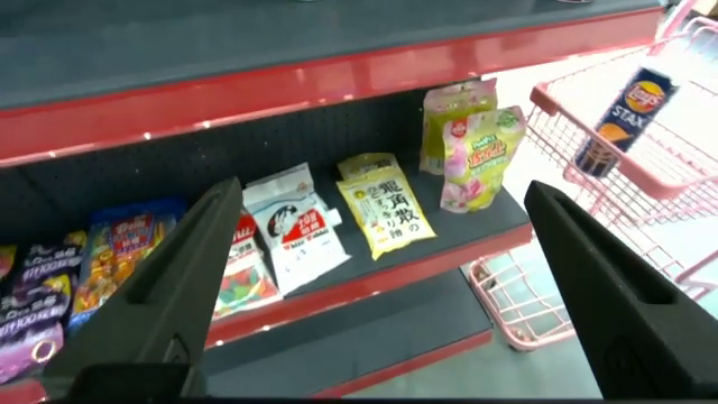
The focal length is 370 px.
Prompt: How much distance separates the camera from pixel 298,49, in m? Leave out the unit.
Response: 0.327

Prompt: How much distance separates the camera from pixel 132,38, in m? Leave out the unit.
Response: 0.356

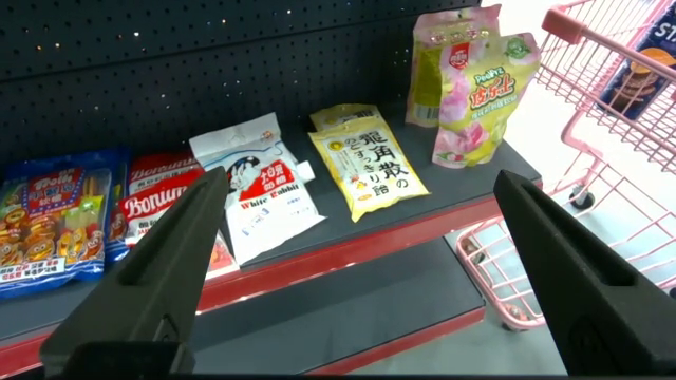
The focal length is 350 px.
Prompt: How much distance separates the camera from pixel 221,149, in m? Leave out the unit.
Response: 0.534

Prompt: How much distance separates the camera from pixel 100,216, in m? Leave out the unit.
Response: 0.473

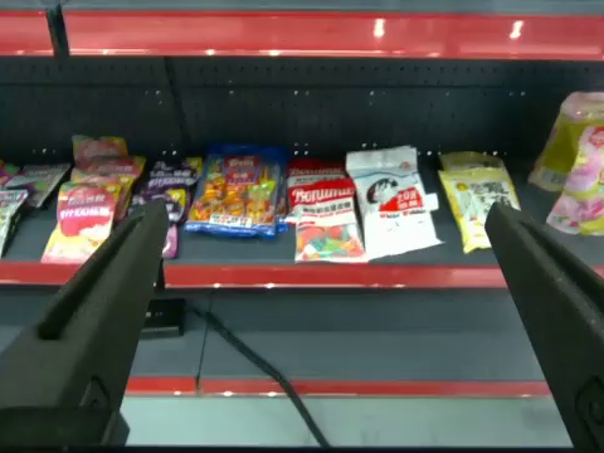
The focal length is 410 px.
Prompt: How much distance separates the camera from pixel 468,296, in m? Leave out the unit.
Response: 1.088

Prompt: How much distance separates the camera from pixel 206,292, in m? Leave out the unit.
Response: 1.081

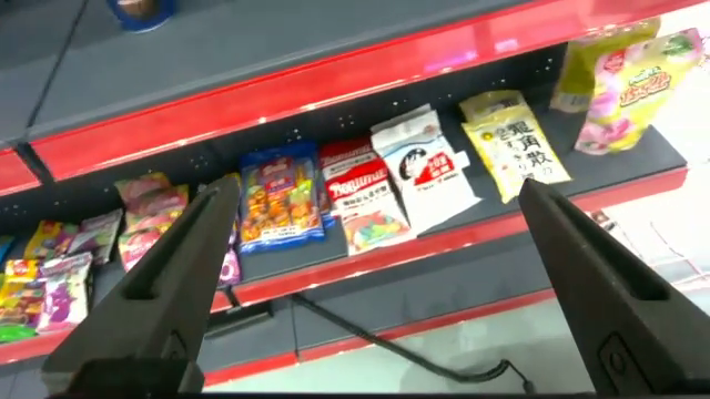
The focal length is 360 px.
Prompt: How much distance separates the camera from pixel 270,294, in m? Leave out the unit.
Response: 0.655

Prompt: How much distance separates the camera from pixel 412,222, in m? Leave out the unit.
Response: 0.652

